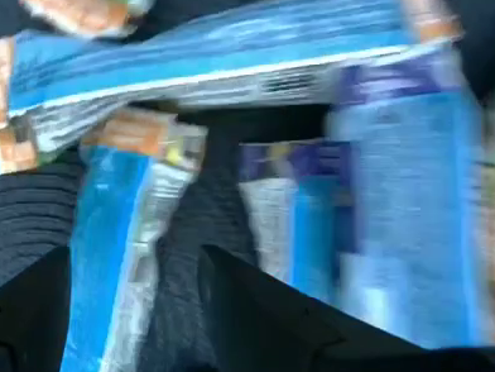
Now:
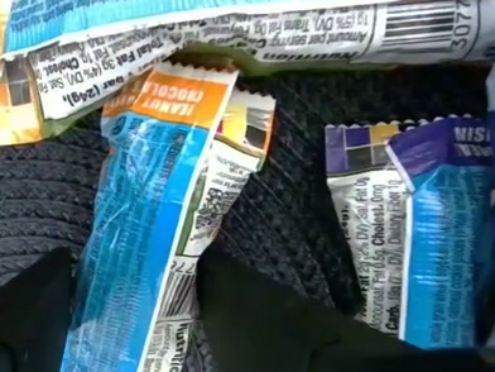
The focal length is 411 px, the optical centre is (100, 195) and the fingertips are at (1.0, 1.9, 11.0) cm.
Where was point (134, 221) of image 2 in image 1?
[101, 220]
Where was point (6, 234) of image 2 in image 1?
[17, 229]
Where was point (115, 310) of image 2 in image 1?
[93, 280]
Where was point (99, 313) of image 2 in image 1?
[82, 282]
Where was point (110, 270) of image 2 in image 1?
[90, 252]
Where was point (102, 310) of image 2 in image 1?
[85, 280]
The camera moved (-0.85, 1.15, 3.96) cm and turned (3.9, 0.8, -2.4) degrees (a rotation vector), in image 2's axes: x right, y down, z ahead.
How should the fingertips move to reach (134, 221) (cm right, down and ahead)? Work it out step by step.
Same point in image 1: (101, 220)
Lens distortion: small
Corrected for the turn = (101, 220) rotated by (-3.9, -0.8, 2.4) degrees = (94, 248)
Shift in x = 94 - 134 = -40 px
Pixels from centre = 94 - 100 = -6 px
Depth = (focal length * move right - pixels from centre * move ahead) / shift = (411 * (-0.85) - (-6) * 3.96) / (-40) = (-349.35 - (-23.76)) / (-40) = -325.59 / (-40) = 8.1 cm
Right of the camera = (x - centre x) * depth / focal length = (134 - 100) * 8.1 / 411 = 0.7 cm
Down from the camera = (y - centre y) * depth / focal length = (221 - 195) * 8.1 / 411 = 0.5 cm
Offset = (right, down, depth) - fingertips = (0.7, 0.5, 8.1) - (1.0, 1.9, 11.0) = (-0.3, -1.4, -2.9) cm
Between the fingers? no
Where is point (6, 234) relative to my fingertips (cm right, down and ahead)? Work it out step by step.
Same point in image 1: (17, 229)
Lens distortion: small
Corrected for the turn = (17, 229) rotated by (-3.9, -0.8, 2.4) degrees = (8, 254)
Shift in y = 254 - 234 = 20 px
Pixels from centre = 254 - 195 = 59 px
Depth = (focal length * move down - pixels from centre * move ahead) / shift = (411 * 1.15 - 59 * 3.96) / 20 = (472.65 - 233.64) / 20 = 239.01 / 20 = 12.0 cm
Right of the camera = (x - centre x) * depth / focal length = (6 - 100) * 12.0 / 411 = -2.7 cm
Down from the camera = (y - centre y) * depth / focal length = (234 - 195) * 12.0 / 411 = 1.1 cm
Offset = (right, down, depth) - fingertips = (-2.7, 1.1, 12.0) - (1.0, 1.9, 11.0) = (-3.7, -0.8, 1.0) cm
Between the fingers? maybe
